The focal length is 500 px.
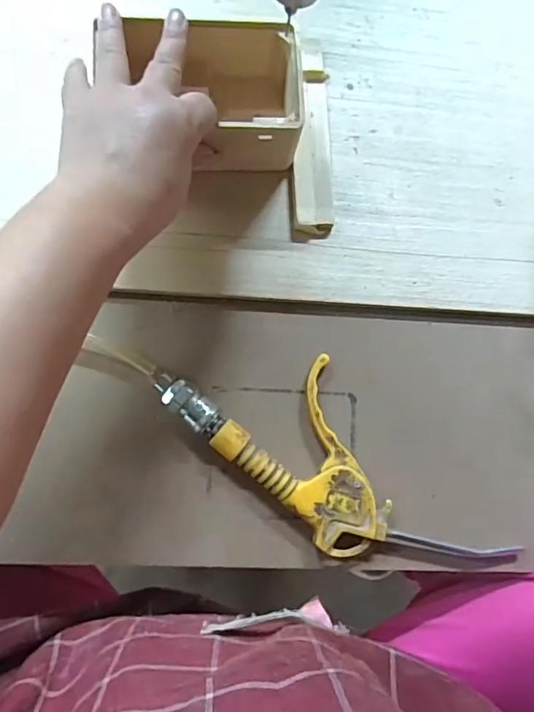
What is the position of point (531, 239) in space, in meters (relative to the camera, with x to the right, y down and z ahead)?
(0.193, -0.085, 0.365)

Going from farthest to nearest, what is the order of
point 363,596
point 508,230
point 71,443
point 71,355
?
point 363,596 → point 508,230 → point 71,443 → point 71,355

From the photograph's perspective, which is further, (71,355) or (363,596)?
(363,596)

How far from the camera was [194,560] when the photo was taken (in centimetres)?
32.3

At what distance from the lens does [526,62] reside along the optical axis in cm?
38.0

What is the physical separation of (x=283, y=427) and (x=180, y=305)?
109 mm

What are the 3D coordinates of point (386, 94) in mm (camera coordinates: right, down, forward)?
(88, -193, 369)

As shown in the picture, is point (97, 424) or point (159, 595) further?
point (159, 595)

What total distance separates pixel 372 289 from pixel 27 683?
0.942ft

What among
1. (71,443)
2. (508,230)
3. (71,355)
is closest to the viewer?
(71,355)

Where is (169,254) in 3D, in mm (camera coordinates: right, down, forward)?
(-65, -67, 332)

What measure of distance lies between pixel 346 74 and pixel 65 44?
0.200 metres

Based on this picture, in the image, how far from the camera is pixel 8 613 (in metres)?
0.357

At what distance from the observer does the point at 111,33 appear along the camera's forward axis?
0.940ft

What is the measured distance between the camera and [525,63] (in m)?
0.380

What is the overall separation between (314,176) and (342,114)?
58 millimetres

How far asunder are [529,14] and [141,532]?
47.9 centimetres

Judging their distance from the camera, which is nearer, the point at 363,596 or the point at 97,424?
the point at 97,424

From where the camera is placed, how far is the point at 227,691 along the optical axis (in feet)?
0.517

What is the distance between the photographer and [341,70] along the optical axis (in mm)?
367

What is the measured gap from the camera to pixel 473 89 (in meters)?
0.373

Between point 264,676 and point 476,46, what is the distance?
0.430m

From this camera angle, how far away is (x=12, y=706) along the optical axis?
0.607 feet
